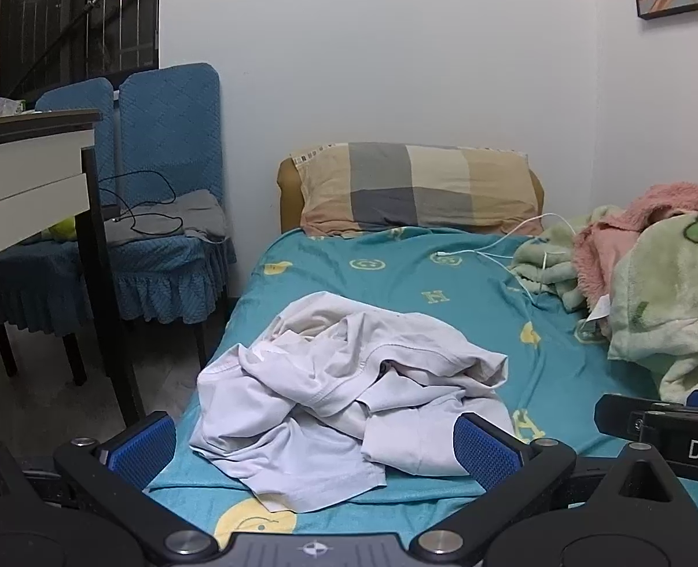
Question: Which object, the teal bedsheet located at (397, 274) or the crumpled white shirt located at (346, 389), has more distance to the camera? Reply in plain English.
Answer: The teal bedsheet is farther.

Question: In the actual world, point (400, 36) is how far from the crumpled white shirt located at (346, 389)? Reply in plain English.
Answer: It comes to 124.9 centimeters.

Question: Depth estimate for point (364, 169), please. Reply in plain English.
Answer: Depth: 118.8 centimeters.

Question: Judging from the image, how far is point (364, 169) from the teal bedsheet located at (397, 274)? Reply in plain English.
Answer: About 45.7 centimeters apart.

Question: Give the depth of point (400, 36) relative to the camera. Reply in plain English.
Answer: I'd say 124.0 centimeters.

Question: Estimate how far from the lens point (388, 157) is. Reply in plain English.
Answer: Approximately 120.6 centimeters.

Question: How much extra distance from the camera does point (119, 167) have compared with point (383, 366)? Reply in plain English.
Answer: Depth difference is 84.9 centimeters.

Question: Depth estimate for point (85, 368), please. Reply in plain English.
Answer: About 119.5 centimeters from the camera.

